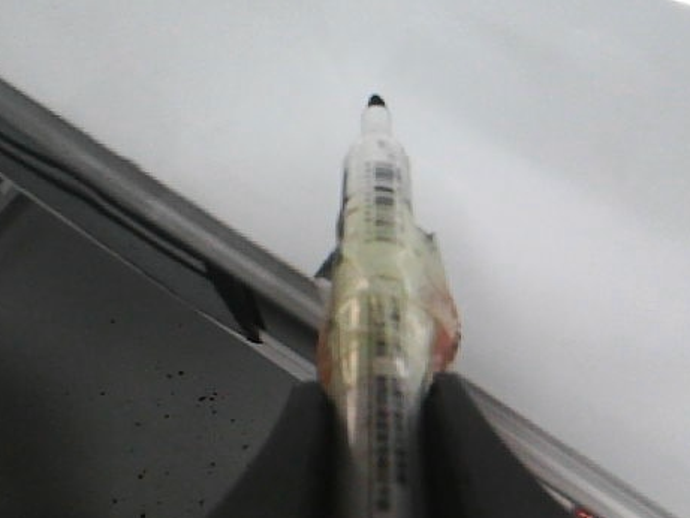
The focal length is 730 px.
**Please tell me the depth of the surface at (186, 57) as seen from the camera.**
Close to 0.310 metres.

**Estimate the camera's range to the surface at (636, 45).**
The surface at (636, 45) sits about 0.220 metres away.

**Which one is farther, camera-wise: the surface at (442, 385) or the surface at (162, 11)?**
Farther: the surface at (162, 11)

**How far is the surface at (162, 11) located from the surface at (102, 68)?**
I'd say 0.048 metres.

